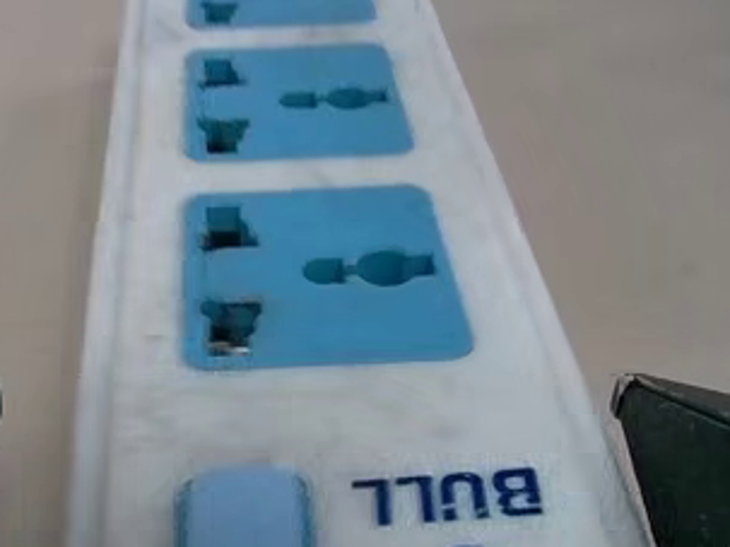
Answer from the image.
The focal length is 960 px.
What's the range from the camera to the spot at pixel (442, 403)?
about 98 millimeters

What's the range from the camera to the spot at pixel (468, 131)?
about 137 millimeters

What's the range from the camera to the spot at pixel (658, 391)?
about 105 millimeters

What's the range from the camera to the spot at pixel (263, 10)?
about 160 millimeters

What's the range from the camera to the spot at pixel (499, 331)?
about 106 millimeters

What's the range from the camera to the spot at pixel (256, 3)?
about 162 millimeters

